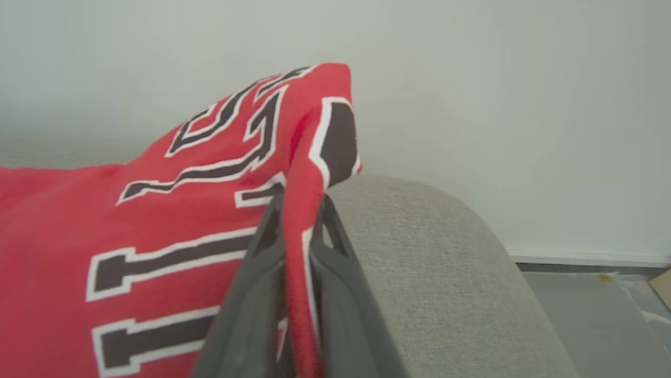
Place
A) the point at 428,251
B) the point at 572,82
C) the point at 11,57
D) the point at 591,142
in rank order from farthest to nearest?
1. the point at 591,142
2. the point at 572,82
3. the point at 11,57
4. the point at 428,251

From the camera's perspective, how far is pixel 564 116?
1.418 feet

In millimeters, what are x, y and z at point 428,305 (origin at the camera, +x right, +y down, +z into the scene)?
(58, 72, 223)

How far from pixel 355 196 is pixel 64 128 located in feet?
1.027

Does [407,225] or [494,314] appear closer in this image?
[494,314]

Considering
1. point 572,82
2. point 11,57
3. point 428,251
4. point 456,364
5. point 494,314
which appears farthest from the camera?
point 572,82

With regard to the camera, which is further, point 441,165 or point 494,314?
point 441,165

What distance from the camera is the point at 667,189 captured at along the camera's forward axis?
1.849 feet

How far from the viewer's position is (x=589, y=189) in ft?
1.738

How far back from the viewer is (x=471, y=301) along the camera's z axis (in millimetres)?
237

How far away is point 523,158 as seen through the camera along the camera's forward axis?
465mm

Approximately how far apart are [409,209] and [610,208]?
1.560 ft

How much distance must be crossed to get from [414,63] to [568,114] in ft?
0.694

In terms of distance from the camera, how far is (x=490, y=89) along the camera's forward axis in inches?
15.46

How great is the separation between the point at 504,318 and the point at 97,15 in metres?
0.395

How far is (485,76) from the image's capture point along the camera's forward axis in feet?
1.251

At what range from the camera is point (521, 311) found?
24.5 cm

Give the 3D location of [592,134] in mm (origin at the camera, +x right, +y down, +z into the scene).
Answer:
(322, -69, 458)

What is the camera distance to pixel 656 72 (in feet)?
1.346

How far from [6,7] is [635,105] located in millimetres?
662

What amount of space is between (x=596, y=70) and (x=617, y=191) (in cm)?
24.5

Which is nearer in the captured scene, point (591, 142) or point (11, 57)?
point (11, 57)

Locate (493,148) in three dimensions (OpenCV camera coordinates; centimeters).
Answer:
(19.4, -5.0, 44.8)
